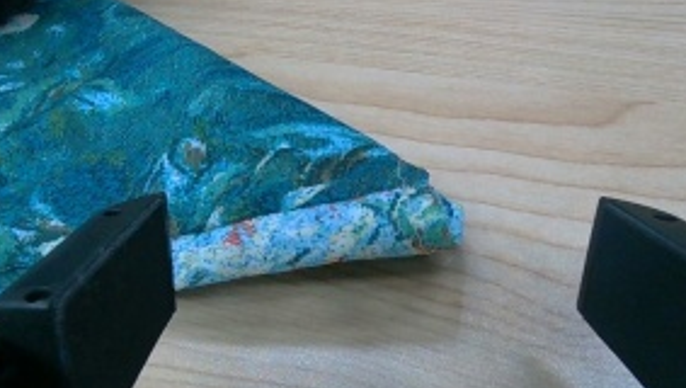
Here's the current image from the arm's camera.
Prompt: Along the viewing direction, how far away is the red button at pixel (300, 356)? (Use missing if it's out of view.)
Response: missing

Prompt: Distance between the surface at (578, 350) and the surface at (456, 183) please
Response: approx 53 mm

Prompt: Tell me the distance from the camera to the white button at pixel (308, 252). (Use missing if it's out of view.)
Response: missing

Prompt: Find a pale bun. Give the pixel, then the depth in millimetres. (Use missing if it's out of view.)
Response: missing

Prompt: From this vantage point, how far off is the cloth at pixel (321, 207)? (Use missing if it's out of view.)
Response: 116 mm, roughly.

